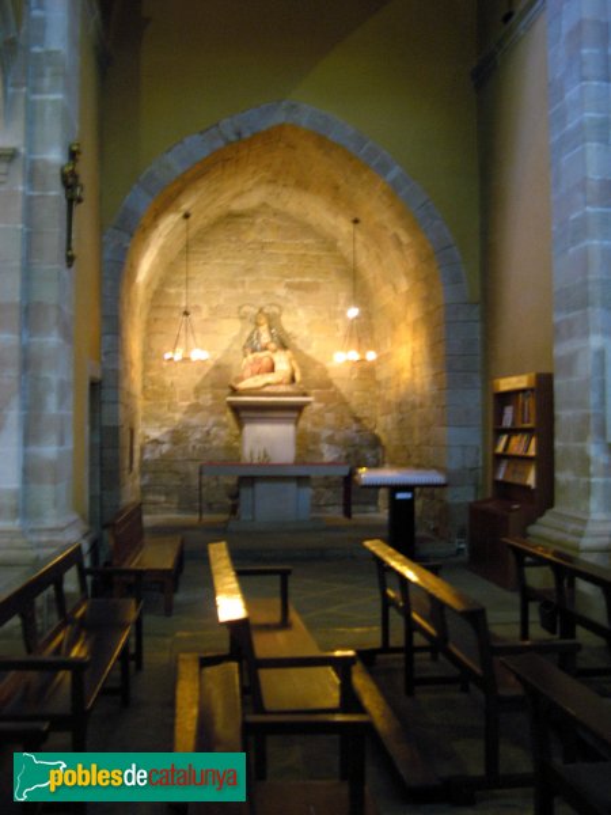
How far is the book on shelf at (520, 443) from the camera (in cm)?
672.7
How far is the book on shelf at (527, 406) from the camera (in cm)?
658.6
